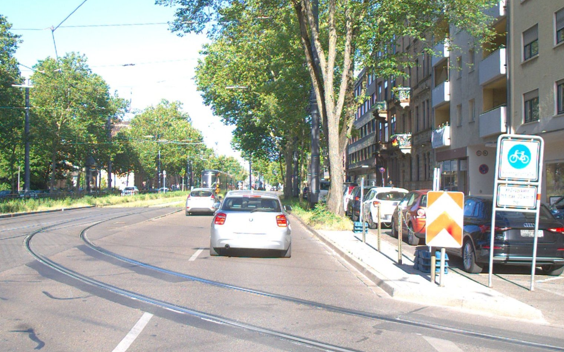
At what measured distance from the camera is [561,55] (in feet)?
81.2

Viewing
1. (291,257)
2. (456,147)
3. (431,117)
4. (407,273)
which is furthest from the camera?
(431,117)

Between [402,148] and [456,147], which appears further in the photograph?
[402,148]

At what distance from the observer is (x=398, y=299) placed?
7.81 metres

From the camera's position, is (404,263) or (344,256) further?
(344,256)

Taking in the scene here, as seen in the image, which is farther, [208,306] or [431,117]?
[431,117]

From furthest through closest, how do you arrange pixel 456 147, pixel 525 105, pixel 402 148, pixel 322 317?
pixel 402 148 > pixel 456 147 > pixel 525 105 > pixel 322 317

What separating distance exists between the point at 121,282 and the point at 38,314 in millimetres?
2414

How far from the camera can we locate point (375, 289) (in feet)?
28.3

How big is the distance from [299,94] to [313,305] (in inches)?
1384

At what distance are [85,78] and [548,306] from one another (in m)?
69.6

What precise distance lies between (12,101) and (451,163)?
1665 inches

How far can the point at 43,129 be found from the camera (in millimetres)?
66105

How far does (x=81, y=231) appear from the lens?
62.3ft

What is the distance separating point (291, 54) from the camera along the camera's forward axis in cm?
3925

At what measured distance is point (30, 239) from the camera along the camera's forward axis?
16255 millimetres

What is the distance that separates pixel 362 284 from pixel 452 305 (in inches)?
64.3

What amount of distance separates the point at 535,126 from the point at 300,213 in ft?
38.4

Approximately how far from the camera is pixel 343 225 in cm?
2122

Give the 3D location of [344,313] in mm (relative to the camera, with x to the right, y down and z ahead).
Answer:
(734, 1531, 6991)

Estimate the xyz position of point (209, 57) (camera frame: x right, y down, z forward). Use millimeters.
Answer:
(-6024, -9415, 49520)

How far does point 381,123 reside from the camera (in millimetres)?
64123

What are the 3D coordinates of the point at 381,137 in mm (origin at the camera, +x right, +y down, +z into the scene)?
(10639, -3898, 64191)
